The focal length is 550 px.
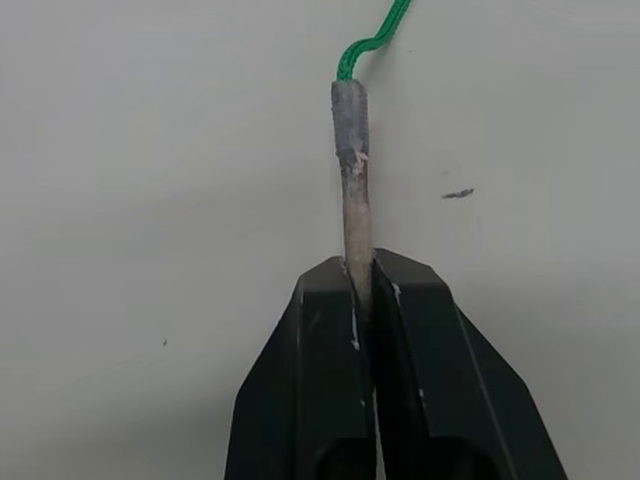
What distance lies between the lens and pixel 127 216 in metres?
0.110

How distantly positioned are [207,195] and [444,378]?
0.063 metres

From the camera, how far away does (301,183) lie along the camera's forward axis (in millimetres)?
110

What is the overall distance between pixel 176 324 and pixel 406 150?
2.22 inches

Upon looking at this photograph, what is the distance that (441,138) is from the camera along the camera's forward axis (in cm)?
11.1

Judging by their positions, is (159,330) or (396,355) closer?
(396,355)

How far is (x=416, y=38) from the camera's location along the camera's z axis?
11.5cm

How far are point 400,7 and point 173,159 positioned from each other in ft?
0.188

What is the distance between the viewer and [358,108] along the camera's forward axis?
0.096 m

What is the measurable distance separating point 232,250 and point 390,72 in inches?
1.93

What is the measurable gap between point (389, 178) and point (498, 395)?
0.053 metres

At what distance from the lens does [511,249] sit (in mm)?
106

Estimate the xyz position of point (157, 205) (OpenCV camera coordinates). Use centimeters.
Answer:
(-3.3, -0.7, 11.0)

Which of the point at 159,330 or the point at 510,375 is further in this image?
the point at 159,330

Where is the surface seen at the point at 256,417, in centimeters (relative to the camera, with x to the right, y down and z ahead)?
(-0.8, 2.1, 6.6)

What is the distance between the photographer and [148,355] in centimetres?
10.3

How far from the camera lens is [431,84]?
0.113 m

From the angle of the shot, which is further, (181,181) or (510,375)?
(181,181)

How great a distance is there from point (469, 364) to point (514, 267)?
0.141ft

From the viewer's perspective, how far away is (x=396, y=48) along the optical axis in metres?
0.115

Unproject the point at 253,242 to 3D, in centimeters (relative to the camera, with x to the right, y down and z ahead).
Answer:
(-1.3, 0.0, 10.7)
